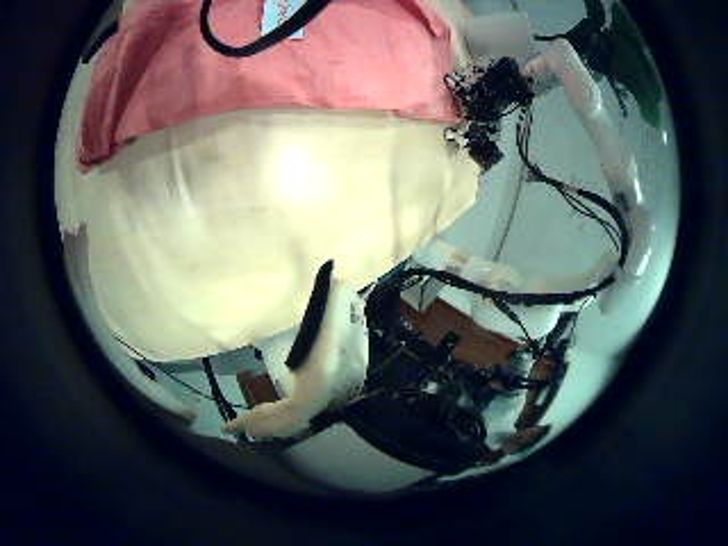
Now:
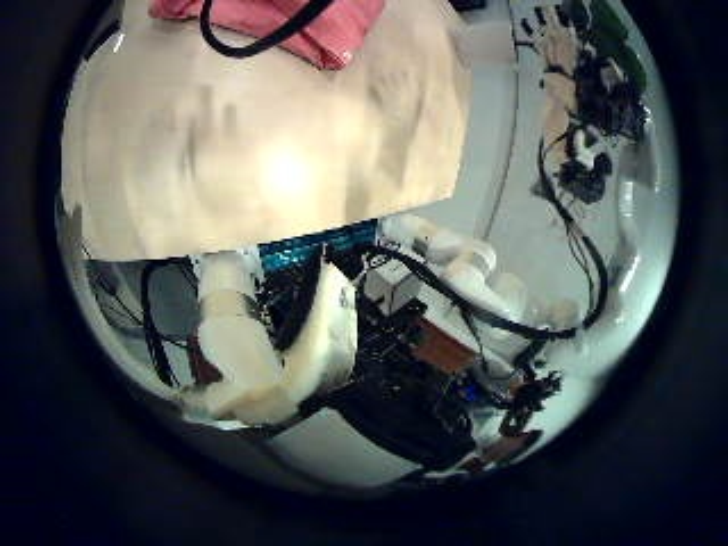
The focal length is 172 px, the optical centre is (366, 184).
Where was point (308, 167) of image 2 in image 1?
[340, 249]
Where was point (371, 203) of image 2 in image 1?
[403, 248]
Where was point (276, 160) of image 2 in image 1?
[308, 257]
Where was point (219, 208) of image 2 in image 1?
[266, 310]
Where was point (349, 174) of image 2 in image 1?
[380, 235]
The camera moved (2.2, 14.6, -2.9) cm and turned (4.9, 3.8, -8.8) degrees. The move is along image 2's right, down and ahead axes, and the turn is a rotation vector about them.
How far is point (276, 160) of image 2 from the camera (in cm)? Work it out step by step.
In image 1: (308, 257)
Lens distortion: too large to triangulate
Depth ≈ 24.3 cm
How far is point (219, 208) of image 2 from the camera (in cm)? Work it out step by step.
In image 1: (266, 310)
Lens distortion: too large to triangulate
Depth ≈ 20.2 cm
